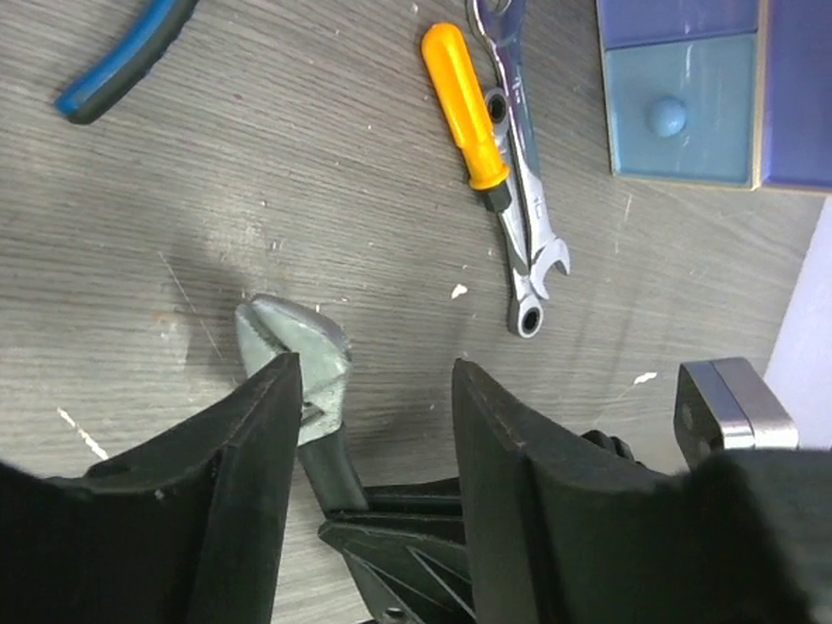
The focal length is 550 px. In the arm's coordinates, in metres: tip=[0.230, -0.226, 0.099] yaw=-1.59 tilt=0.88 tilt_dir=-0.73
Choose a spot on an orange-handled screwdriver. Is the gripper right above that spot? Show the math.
Orange-handled screwdriver: pixel (464, 103)
Where the gripper would land: (308, 336)
Offset right in the picture ≈ 0.098 m
Offset up in the picture ≈ 0.079 m
Picture right, in the arm's axes = (cos(yaw), sin(yaw)) = (cos(-1.59), sin(-1.59)) = (-0.019, -1.000)
Picture up, in the arm's axes = (-sin(yaw), cos(yaw)) = (1.000, -0.019)
Move = offset right × picture right + offset up × picture up = 0.098 × (-0.019, -1.000) + 0.079 × (1.000, -0.019) = (0.077, -0.100) m
Goal = tip + move = (0.230, -0.226) + (0.077, -0.100) = (0.307, -0.326) m
Length of the move = √(0.077² + (-0.100)²) = 0.126 m
Lined up (within 0.02 m)? 0.126 ≥ 0.02, so no
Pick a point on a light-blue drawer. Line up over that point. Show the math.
Light-blue drawer: pixel (678, 107)
Where the gripper would land: (308, 336)
Offset right in the picture ≈ 0.220 m
Offset up in the picture ≈ 0.083 m
Picture right, in the arm's axes = (cos(yaw), sin(yaw)) = (cos(-1.59), sin(-1.59)) = (-0.019, -1.000)
Picture up, in the arm's axes = (-sin(yaw), cos(yaw)) = (1.000, -0.019)
Move = offset right × picture right + offset up × picture up = 0.220 × (-0.019, -1.000) + 0.083 × (1.000, -0.019) = (0.079, -0.222) m
Goal = tip + move = (0.230, -0.226) + (0.079, -0.222) = (0.309, -0.448) m
Length of the move = √(0.079² + (-0.222)²) = 0.236 m
Lined up already (within 0.02 m)? 0.236 ≥ 0.02, so no
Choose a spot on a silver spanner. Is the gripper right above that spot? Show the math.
Silver spanner: pixel (536, 222)
Where the gripper would land: (308, 336)
Offset right in the picture ≈ 0.166 m
Offset up in the picture ≈ 0.022 m
Picture right, in the arm's axes = (cos(yaw), sin(yaw)) = (cos(-1.59), sin(-1.59)) = (-0.019, -1.000)
Picture up, in the arm's axes = (-sin(yaw), cos(yaw)) = (1.000, -0.019)
Move = offset right × picture right + offset up × picture up = 0.166 × (-0.019, -1.000) + 0.022 × (1.000, -0.019) = (0.019, -0.166) m
Goal = tip + move = (0.230, -0.226) + (0.019, -0.166) = (0.249, -0.392) m
Length of the move = √(0.019² + (-0.166)²) = 0.167 m
Lined up (within 0.02 m)? 0.167 ≥ 0.02, so no
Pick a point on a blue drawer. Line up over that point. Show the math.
Blue drawer: pixel (671, 2)
Where the gripper would land: (308, 336)
Offset right in the picture ≈ 0.204 m
Offset up in the picture ≈ 0.130 m
Picture right, in the arm's axes = (cos(yaw), sin(yaw)) = (cos(-1.59), sin(-1.59)) = (-0.019, -1.000)
Picture up, in the arm's axes = (-sin(yaw), cos(yaw)) = (1.000, -0.019)
Move = offset right × picture right + offset up × picture up = 0.204 × (-0.019, -1.000) + 0.130 × (1.000, -0.019) = (0.126, -0.206) m
Goal = tip + move = (0.230, -0.226) + (0.126, -0.206) = (0.356, -0.432) m
Length of the move = √(0.126² + (-0.206)²) = 0.241 m
Lined up already (within 0.02 m)? 0.241 ≥ 0.02, so no
